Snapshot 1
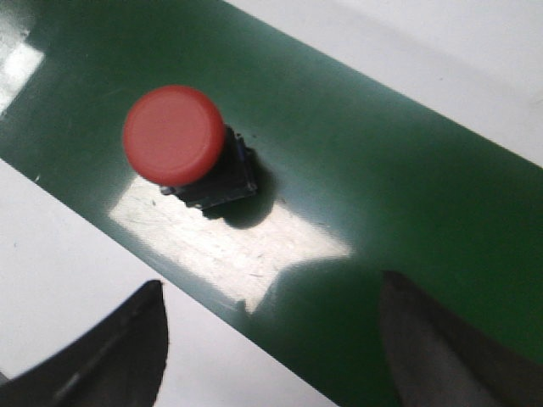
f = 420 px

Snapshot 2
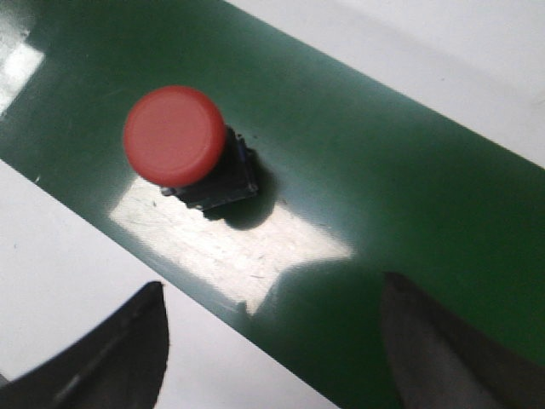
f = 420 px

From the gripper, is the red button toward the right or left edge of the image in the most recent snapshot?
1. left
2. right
1.
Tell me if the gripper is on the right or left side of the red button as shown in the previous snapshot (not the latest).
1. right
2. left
1.
